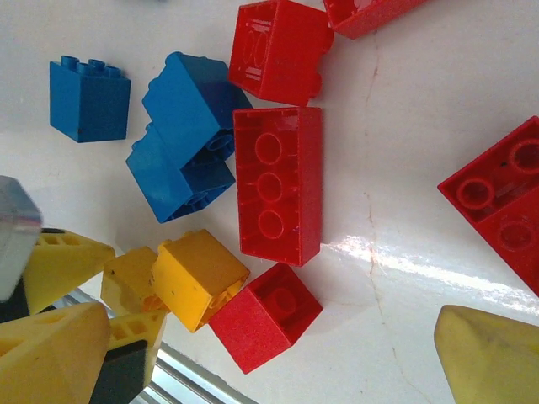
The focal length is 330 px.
Operator: Does dragging the blue brick at pixel (90, 92) leftward take it away from the middle of the image?
Options: yes | no
Robot: yes
Operator: To push the blue brick at pixel (90, 92) away from the gripper, which side of it should your hand go on, right or left, as seen from the camera?
Options: left | right
Robot: right
